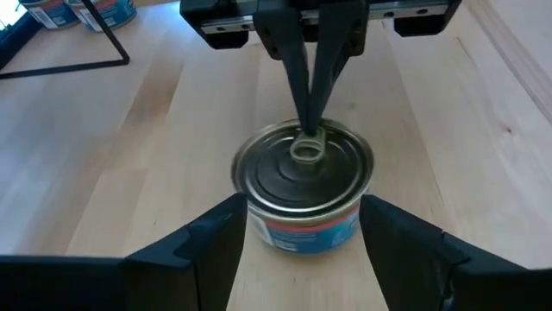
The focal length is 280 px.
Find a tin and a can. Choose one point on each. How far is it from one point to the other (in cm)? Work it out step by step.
Tin: at (53, 13), depth ≈ 41.8 cm
Can: at (304, 193), depth ≈ 15.8 cm
Difference in the image plane ≈ 42.8 cm
Depth difference = 41.8 - 15.8 = 26.0 cm
Distance = √(difference in the image plane² + depth difference²) = √(42.8² + 26.0²) = 50.1 cm
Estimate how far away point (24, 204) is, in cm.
24.6
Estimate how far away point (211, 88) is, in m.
0.30
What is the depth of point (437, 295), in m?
0.06
